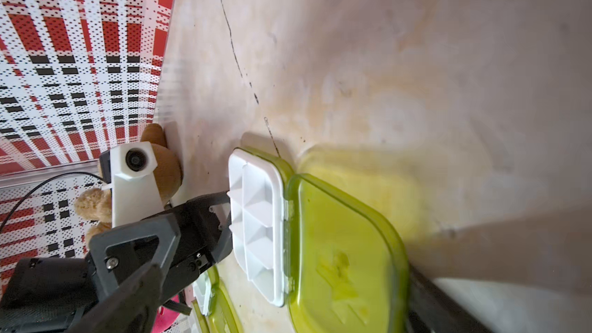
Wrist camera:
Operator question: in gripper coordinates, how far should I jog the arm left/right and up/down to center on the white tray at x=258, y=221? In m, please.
left 0.010 m, down 0.021 m
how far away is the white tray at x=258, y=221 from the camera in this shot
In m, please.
about 0.154 m
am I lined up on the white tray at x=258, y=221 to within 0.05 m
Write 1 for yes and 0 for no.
1
